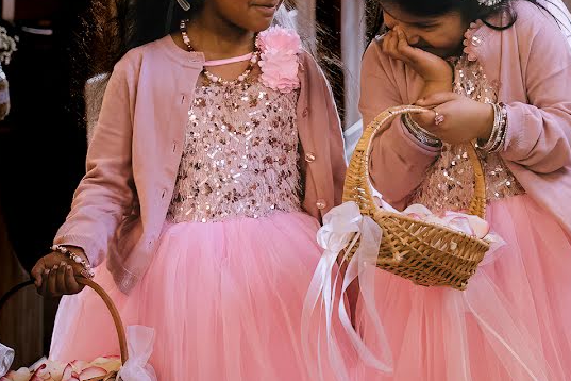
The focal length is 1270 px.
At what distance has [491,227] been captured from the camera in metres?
2.56

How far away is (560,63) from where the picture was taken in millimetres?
2541

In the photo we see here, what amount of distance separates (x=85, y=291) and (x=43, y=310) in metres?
1.56

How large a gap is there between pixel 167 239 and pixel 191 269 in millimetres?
96

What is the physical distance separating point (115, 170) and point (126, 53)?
263 millimetres

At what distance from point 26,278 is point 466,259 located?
219cm

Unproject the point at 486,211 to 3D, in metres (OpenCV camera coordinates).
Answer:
(0.41, 0.04, 2.58)

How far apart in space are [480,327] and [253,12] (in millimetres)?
793

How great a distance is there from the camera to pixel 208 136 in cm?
271

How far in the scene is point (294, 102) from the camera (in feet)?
9.08

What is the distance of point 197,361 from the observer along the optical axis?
2560mm

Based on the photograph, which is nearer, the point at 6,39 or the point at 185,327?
the point at 185,327

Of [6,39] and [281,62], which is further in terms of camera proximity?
[6,39]

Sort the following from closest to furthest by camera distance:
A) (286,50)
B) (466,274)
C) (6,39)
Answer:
1. (466,274)
2. (286,50)
3. (6,39)

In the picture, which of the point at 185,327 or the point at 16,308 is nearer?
the point at 185,327

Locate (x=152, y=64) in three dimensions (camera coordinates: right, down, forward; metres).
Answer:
(-0.28, -0.27, 2.70)

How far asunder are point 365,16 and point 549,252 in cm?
67

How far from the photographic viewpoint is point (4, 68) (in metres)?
4.36

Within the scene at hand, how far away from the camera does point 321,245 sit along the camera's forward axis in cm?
237

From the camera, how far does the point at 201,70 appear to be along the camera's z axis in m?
2.70

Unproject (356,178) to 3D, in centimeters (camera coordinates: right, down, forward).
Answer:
(13, -2, 230)

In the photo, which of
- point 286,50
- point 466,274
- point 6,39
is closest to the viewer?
point 466,274

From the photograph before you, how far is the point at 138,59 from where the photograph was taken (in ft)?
8.89
